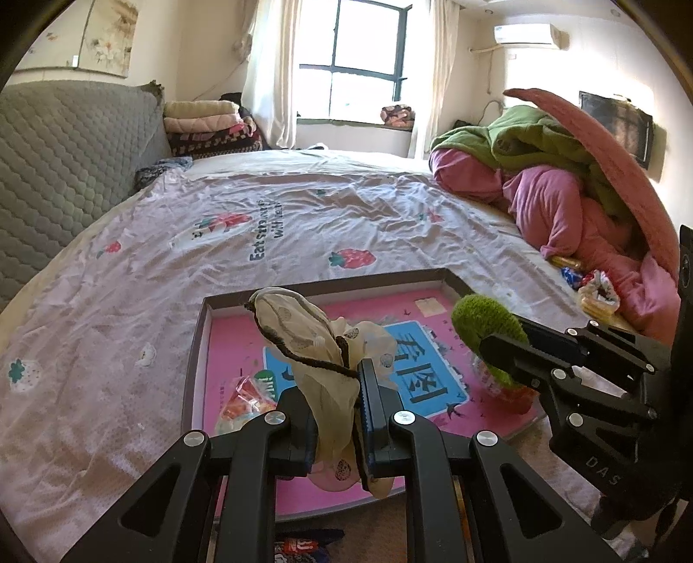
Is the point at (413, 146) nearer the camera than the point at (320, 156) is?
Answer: nope
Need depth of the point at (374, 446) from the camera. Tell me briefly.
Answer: Around 7.2 centimeters.
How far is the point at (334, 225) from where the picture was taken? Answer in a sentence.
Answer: I'd estimate 49.6 centimeters.
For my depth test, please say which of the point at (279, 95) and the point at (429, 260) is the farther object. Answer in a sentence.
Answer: It's the point at (279, 95).
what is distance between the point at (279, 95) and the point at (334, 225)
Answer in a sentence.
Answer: It's about 222.9 centimeters.
